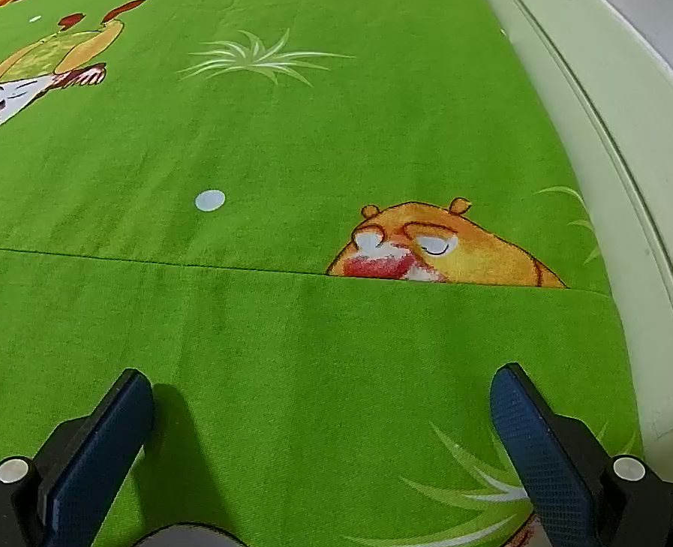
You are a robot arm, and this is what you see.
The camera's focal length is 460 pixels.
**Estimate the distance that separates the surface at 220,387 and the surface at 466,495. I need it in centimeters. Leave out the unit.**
6.8

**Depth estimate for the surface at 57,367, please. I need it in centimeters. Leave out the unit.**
11.7

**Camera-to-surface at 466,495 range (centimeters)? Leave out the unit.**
10.1

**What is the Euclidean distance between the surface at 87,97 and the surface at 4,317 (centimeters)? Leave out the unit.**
12.5

